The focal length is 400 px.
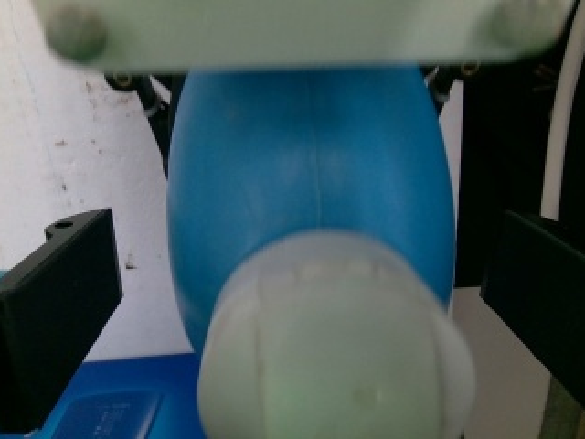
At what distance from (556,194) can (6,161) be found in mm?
445

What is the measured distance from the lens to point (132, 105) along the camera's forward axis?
0.880 feet

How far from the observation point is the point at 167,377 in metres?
0.297

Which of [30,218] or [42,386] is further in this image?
[30,218]

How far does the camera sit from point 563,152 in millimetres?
343

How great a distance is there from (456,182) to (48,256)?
0.300m

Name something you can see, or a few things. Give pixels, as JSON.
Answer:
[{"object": "white cap", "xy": [335, 357]}]

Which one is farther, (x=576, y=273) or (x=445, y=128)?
(x=445, y=128)

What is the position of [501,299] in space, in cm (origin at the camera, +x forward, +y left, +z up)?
(9.9, -5.0, -1.9)

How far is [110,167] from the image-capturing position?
278 millimetres

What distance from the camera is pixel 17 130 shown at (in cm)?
26.4

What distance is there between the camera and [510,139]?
347 millimetres

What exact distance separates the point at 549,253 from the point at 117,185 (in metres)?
0.269

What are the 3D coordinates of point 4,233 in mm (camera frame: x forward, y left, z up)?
(282, 216, -10)

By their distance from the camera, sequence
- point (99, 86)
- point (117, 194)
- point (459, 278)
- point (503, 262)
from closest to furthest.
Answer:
point (503, 262)
point (99, 86)
point (117, 194)
point (459, 278)

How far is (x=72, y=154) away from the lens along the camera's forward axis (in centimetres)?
27.3

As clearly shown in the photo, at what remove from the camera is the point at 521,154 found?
359 millimetres
